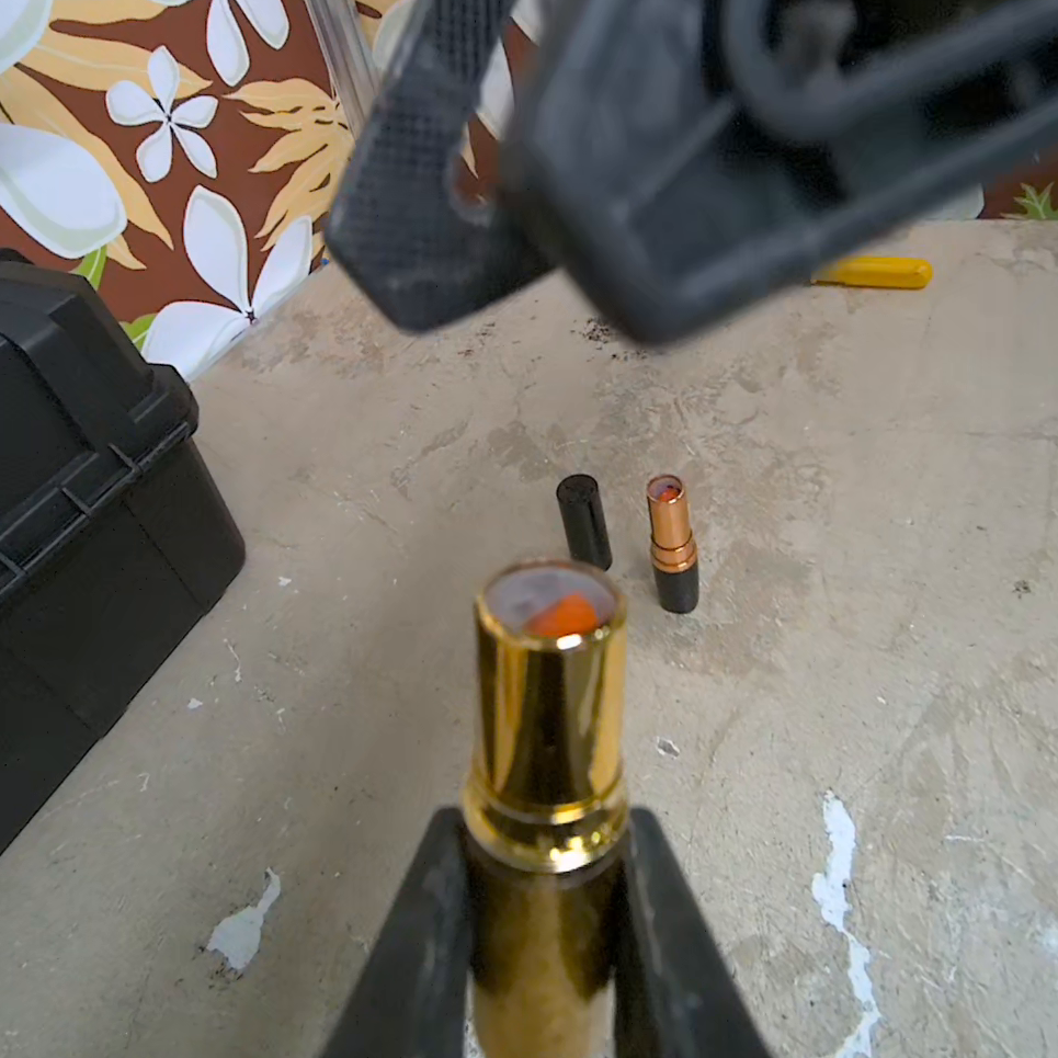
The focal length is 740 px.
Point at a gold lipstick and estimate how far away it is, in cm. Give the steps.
Position in the image: (546, 799)
Edges: (466, 823), (627, 823)
Apparent size = 627 - 466 = 161 px
Actual size ≈ 1.8 cm
Depth = focal length × actual size / apparent size = 740 × 1.8 / 161 = 8.3 cm
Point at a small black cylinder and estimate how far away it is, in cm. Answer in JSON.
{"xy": [575, 493], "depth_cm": 34.0}
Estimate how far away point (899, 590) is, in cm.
32.3
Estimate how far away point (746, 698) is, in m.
0.300
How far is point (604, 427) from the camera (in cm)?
44.8
